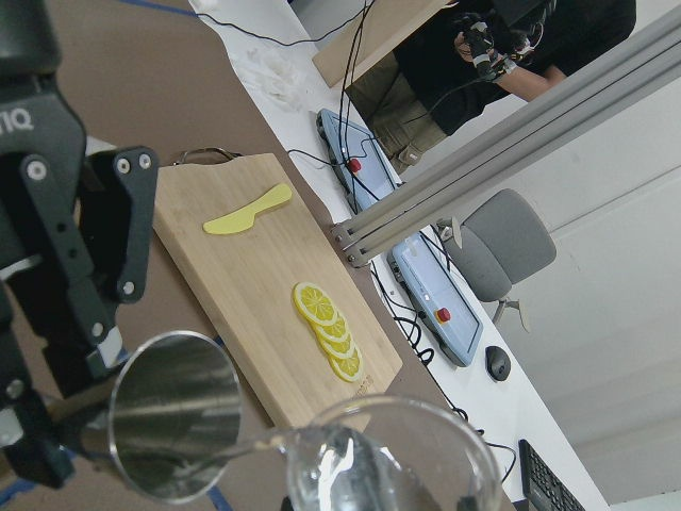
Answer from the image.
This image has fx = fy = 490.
(1) I'd like to know the distance between the point at <642, 297> and the point at <602, 335>.
[A] 0.27 m
[B] 0.61 m
[C] 0.40 m
Solution: A
(2) I'd like to know the distance between the point at <560, 89> and the point at <600, 407>.
[A] 2.44 m
[B] 1.68 m
Solution: A
(3) I'd like to know the distance between the point at <11, 172> and the point at <98, 84>.
[A] 0.19 m
[B] 0.41 m
Solution: B
(4) Quick one: the point at <11, 172> or the point at <98, 84>, which is farther out from the camera?
[A] the point at <11, 172>
[B] the point at <98, 84>
Solution: B
(5) How far does the camera sit from the point at <642, 297>?
[A] 4.26 m
[B] 1.29 m
[C] 0.71 m
[D] 2.34 m
Solution: D
(6) Which one is more in the foreground, the point at <602, 335> or the point at <560, 89>?
[A] the point at <560, 89>
[B] the point at <602, 335>
Solution: A
(7) Depth comparison between the point at <55, 196> and the point at <600, 407>: which is farther?
[A] the point at <55, 196>
[B] the point at <600, 407>
Solution: B
